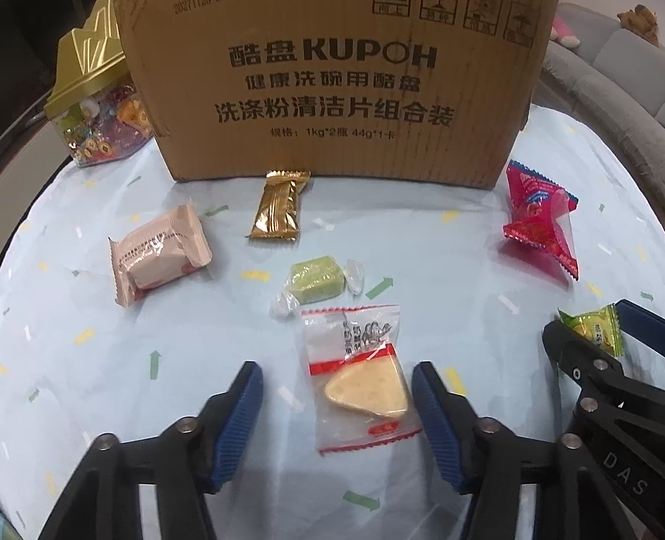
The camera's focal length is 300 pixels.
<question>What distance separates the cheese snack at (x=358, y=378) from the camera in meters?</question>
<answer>0.114</answer>
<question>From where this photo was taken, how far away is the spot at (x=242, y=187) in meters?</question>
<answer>0.193</answer>
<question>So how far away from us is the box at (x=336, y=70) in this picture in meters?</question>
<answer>0.130</answer>
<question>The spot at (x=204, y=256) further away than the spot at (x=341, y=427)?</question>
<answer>yes</answer>
